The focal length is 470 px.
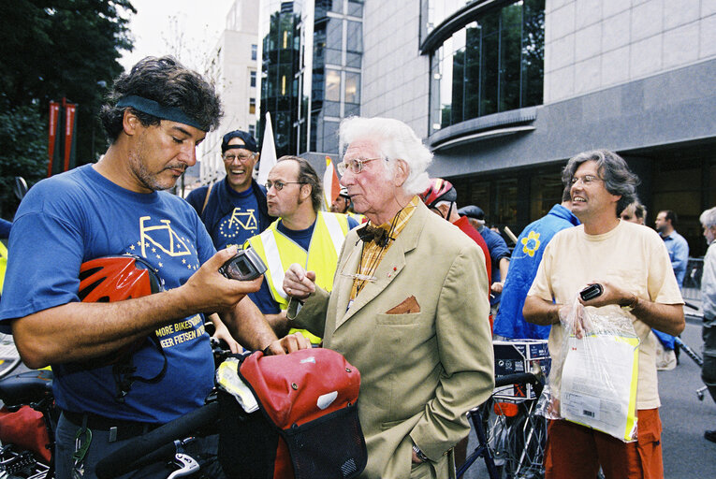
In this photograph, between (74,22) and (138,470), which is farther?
(74,22)

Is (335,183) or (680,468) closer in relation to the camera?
(680,468)

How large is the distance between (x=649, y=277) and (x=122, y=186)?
271 cm

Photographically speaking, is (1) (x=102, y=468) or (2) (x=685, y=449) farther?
(2) (x=685, y=449)

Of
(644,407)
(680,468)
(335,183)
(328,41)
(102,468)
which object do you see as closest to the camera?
(102,468)

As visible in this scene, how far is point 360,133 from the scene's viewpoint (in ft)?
7.48

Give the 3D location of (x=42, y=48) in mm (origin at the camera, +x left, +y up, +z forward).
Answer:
(12508, 7590, 18703)

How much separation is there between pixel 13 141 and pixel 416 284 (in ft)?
57.9

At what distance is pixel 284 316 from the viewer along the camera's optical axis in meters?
2.95

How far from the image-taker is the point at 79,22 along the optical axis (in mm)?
19234

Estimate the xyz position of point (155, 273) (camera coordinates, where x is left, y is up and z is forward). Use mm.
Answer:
(729, -123, 1700)

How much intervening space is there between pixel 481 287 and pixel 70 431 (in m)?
1.66

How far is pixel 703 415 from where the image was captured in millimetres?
5629

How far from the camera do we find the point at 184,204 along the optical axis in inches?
85.5

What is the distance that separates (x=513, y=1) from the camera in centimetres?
2036

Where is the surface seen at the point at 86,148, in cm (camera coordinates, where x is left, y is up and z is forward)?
(1306, 439, 2269)

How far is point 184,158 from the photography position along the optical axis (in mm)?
1879

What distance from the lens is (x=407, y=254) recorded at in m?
2.08

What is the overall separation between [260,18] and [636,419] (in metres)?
44.8

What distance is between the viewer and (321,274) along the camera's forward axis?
3.33 m

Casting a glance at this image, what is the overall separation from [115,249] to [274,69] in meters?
40.4

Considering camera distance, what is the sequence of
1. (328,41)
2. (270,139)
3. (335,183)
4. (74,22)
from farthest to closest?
(328,41)
(74,22)
(335,183)
(270,139)

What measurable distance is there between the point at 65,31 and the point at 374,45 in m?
19.7
